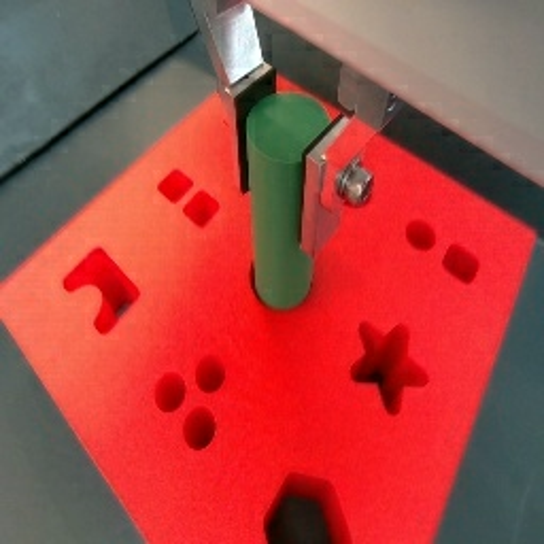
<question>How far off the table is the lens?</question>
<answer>around 20.4 cm</answer>
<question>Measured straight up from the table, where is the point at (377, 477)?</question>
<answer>around 5.0 cm</answer>
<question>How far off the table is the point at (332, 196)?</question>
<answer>around 12.0 cm</answer>
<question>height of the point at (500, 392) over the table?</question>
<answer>around 0.0 cm</answer>
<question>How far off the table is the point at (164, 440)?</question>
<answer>around 5.0 cm</answer>
